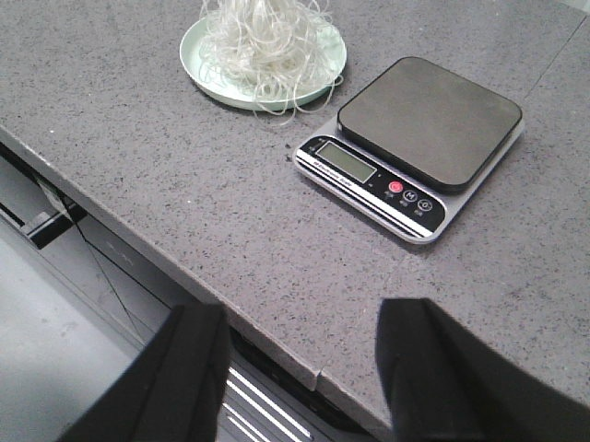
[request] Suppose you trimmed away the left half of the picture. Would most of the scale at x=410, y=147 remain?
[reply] yes
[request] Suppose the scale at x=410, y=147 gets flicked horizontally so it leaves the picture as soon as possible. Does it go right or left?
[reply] right
